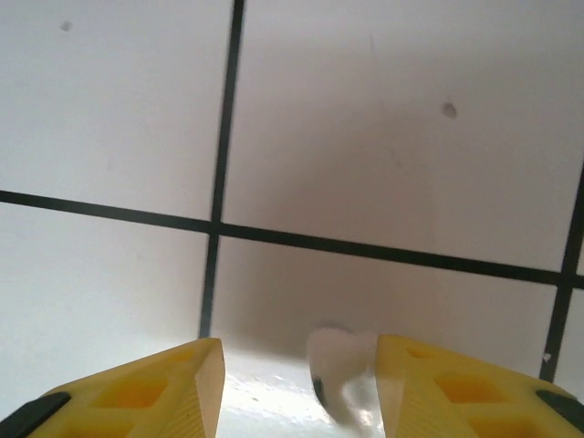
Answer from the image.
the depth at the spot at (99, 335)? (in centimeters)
12.0 centimeters

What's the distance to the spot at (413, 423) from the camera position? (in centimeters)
6.6 centimeters

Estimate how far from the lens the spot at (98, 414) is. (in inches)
2.3 inches

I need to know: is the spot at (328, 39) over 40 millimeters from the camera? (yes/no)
yes

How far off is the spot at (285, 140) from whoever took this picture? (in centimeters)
10.5 centimeters

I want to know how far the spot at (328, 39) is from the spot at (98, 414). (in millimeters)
102 millimeters

